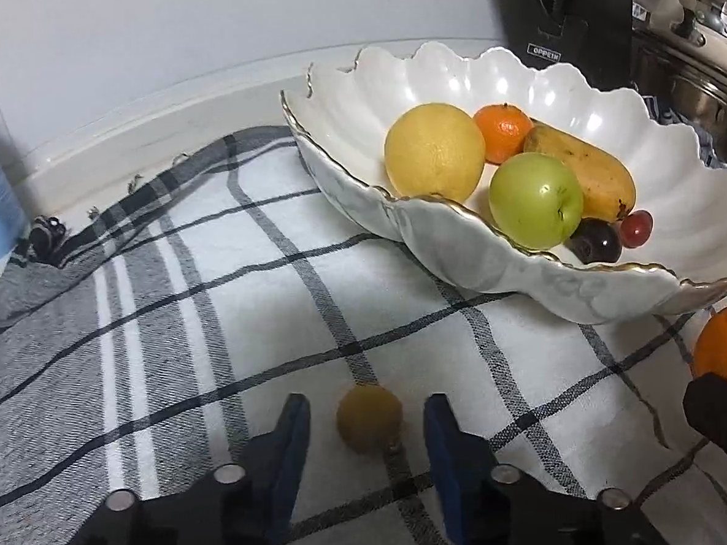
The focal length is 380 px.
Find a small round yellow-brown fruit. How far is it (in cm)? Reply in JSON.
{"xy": [369, 412], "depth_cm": 12.0}
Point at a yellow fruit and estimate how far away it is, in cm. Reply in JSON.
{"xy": [433, 147], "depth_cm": 16.7}
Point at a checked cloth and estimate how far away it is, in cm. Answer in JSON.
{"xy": [133, 357], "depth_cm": 15.3}
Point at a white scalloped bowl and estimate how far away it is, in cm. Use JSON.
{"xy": [689, 263], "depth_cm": 14.9}
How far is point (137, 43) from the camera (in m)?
0.204
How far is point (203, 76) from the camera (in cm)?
25.6
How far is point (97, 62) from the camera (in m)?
0.195
